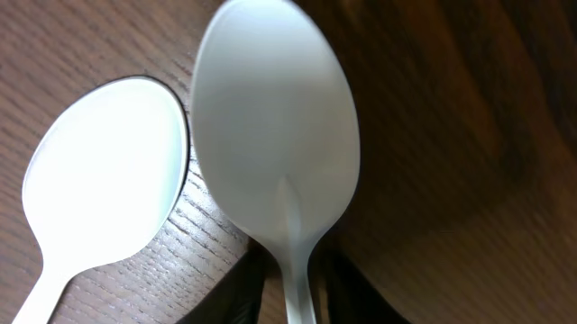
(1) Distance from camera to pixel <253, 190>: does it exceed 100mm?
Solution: no
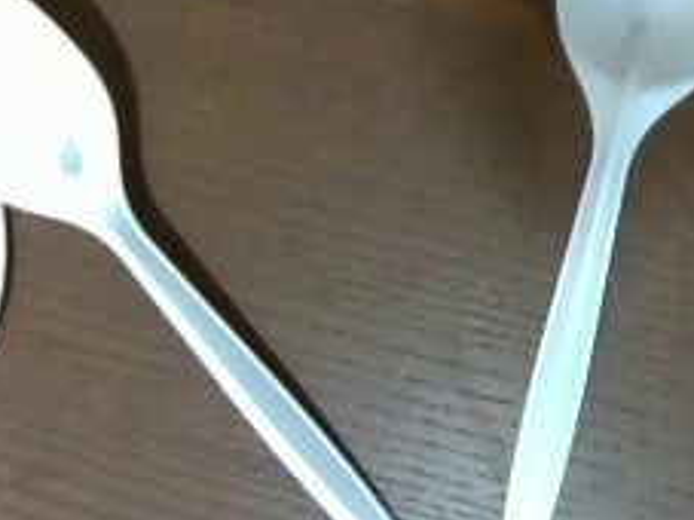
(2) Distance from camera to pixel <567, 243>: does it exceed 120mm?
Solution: yes
